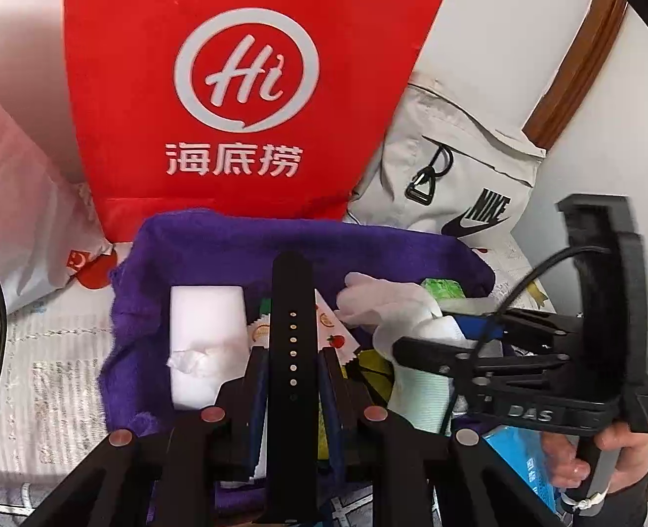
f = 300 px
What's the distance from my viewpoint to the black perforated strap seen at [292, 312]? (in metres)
Approximately 0.134 m.
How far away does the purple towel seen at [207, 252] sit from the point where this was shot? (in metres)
Approximately 0.230 m.
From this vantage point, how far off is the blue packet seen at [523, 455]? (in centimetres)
Approximately 17.2 cm.
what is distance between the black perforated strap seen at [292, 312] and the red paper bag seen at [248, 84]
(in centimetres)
Approximately 13.4 cm.
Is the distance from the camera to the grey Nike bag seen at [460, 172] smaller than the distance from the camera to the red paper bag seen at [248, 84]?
Nope.
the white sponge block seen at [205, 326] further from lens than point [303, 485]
Yep.
